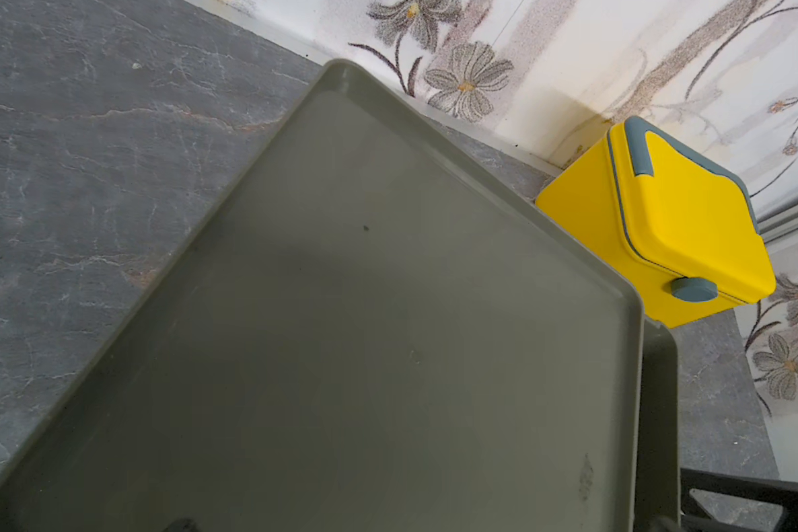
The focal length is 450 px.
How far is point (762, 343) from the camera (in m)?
0.791
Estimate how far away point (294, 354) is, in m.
0.152
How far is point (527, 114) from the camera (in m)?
0.611
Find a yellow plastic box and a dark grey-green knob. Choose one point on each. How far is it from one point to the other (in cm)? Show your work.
Yellow plastic box: at (642, 198), depth ≈ 42.9 cm
Dark grey-green knob: at (696, 290), depth ≈ 46.6 cm
Offset in the image plane ≈ 11.1 cm
Depth offset = 46.6 - 42.9 = 3.7 cm
Total distance = √(offset in the image plane² + depth offset²) = √(11.1² + 3.7²) = 11.7 cm
